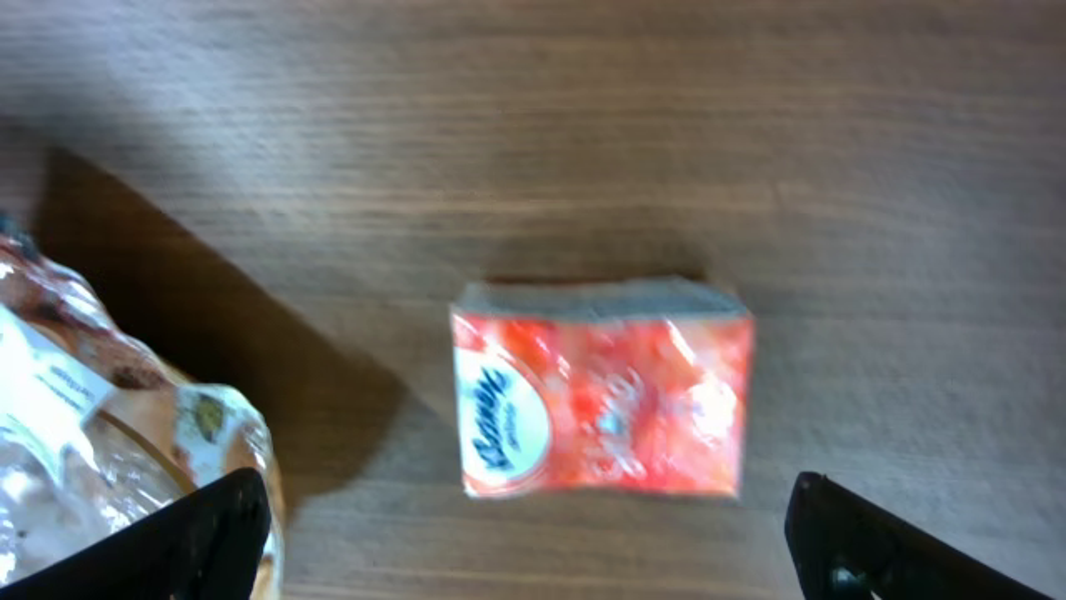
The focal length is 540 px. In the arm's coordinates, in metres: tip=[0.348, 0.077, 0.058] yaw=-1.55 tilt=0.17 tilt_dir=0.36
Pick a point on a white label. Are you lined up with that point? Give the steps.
White label: at (505, 425)
Spot straight below the gripper: (536, 403)
Error right in the image ≈ -0.007 m
Error up in the image ≈ -0.007 m
Image right, in the arm's axes = (cos(yaw), sin(yaw)) = (cos(-1.55), sin(-1.55)) = (0.021, -1.000)
Image up, in the arm's axes = (-sin(yaw), cos(yaw)) = (1.000, 0.021)
Move = error right × image right + error up × image up = -0.007 × (0.021, -1.000) + (-0.007) × (1.000, 0.021) = (-0.007, 0.007) m
New position = tip + move = (0.348, 0.077) + (-0.007, 0.007) = (0.341, 0.084) m
Length of the move = √((-0.007)² + 0.007²) = 0.010 m
Lined up (within 0.02 m)? 0.010 < 0.02, so yes
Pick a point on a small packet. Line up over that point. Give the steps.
Small packet: at (602, 365)
Spot straight below the gripper: (536, 403)
Error right in the image ≈ 0.015 m
Error up in the image ≈ 0.010 m
Image right, in the arm's axes = (cos(yaw), sin(yaw)) = (cos(-1.55), sin(-1.55)) = (0.021, -1.000)
Image up, in the arm's axes = (-sin(yaw), cos(yaw)) = (1.000, 0.021)
Move = error right × image right + error up × image up = 0.015 × (0.021, -1.000) + 0.010 × (1.000, 0.021) = (0.010, -0.015) m
New position = tip + move = (0.348, 0.077) + (0.010, -0.015) = (0.358, 0.062) m
Length of the move = √(0.010² + (-0.015)²) = 0.018 m
Lined up to begin with (within 0.02 m)? 0.018 < 0.02, so yes
